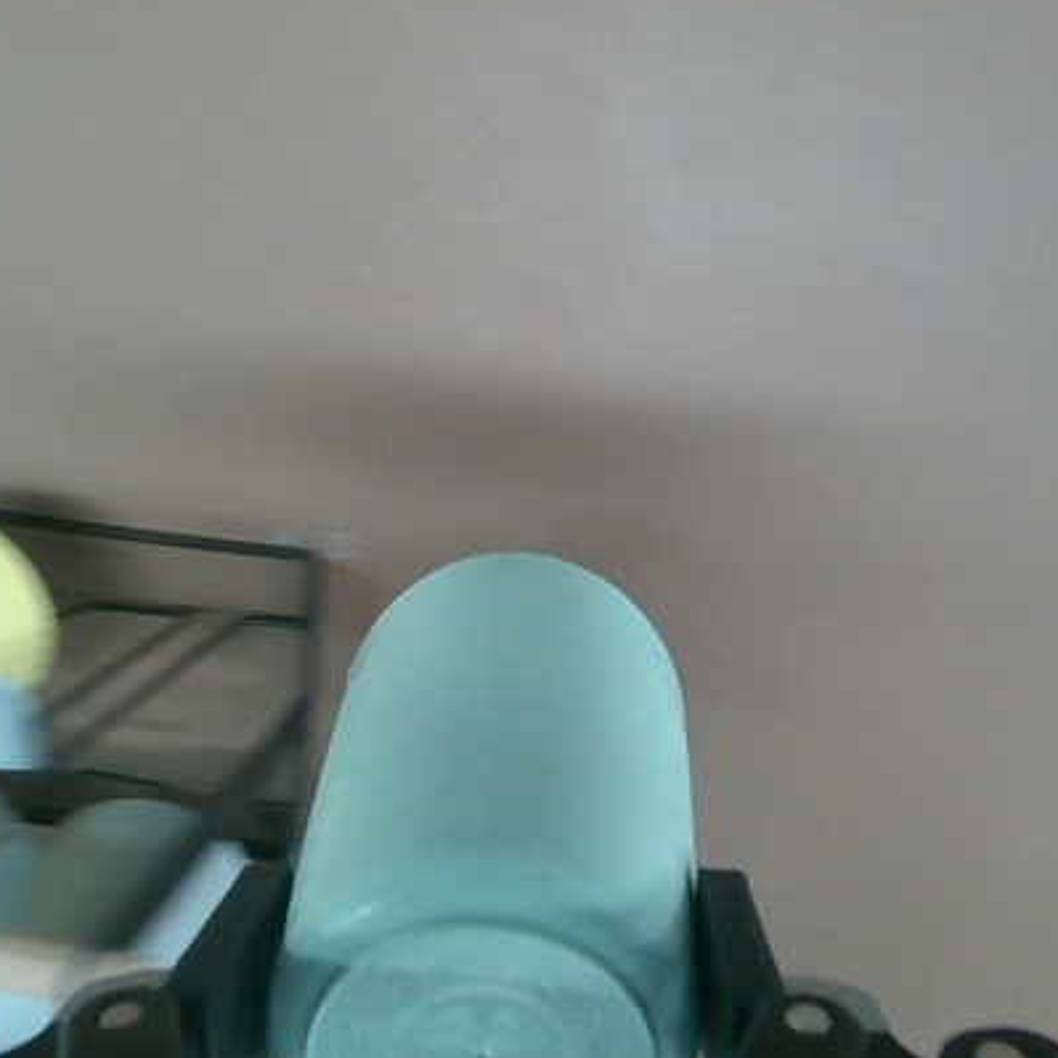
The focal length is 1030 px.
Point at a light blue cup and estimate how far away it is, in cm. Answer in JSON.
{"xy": [483, 1016], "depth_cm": 12.8}
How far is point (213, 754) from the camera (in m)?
0.41
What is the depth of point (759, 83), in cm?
35.0
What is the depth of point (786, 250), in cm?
36.3
